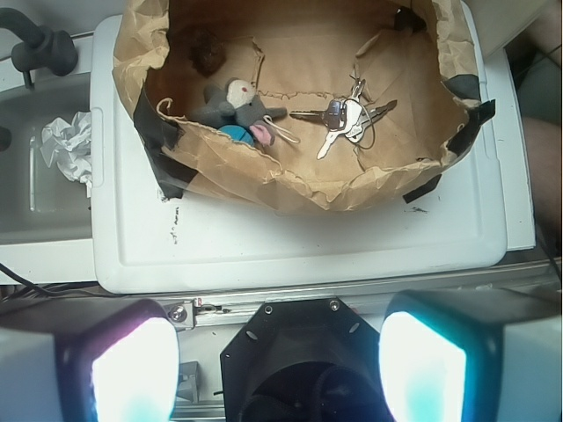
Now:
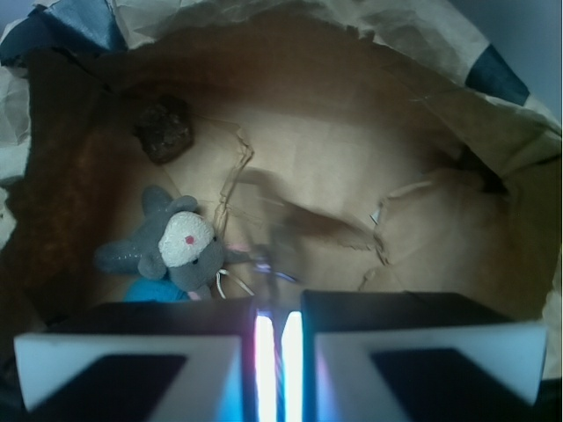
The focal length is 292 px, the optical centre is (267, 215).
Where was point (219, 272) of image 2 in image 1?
[265, 116]
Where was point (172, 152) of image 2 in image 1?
[216, 61]
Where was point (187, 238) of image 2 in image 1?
[243, 88]
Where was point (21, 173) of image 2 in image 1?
[169, 24]
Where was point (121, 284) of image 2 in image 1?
hidden
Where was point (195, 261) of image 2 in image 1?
[250, 104]
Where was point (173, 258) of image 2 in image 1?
[237, 100]
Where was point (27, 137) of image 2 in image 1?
[168, 9]
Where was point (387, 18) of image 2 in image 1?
out of view
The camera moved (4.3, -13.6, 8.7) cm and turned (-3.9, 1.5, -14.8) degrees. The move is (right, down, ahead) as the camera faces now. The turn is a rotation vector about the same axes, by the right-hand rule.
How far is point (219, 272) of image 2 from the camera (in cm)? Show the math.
In image 1: (265, 116)
Lens distortion: small
With the camera's turn undone = (265, 116) rotated by (3.9, -1.5, 14.8) degrees = (286, 95)
Shift in y = 95 - 272 = -177 px
Pixels from centre = 95 - 215 = -120 px
Depth = (focal length * move down - pixels from centre * move ahead) / shift = (292 * (-13.6) - (-120) * 8.7) / (-177) = (-3971.2 - (-1044)) / (-177) = -2927.2 / (-177) = 16.5 cm
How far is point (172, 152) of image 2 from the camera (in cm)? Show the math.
In image 1: (216, 61)
Lens distortion: small
With the camera's turn undone = (216, 61) rotated by (3.9, -1.5, 14.8) degrees = (251, 25)
Shift in y = 25 - 152 = -127 px
Pixels from centre = 25 - 215 = -190 px
Depth = (focal length * move down - pixels from centre * move ahead) / shift = (292 * (-13.6) - (-190) * 8.7) / (-127) = (-3971.2 - (-1653)) / (-127) = -2318.2 / (-127) = 18.3 cm
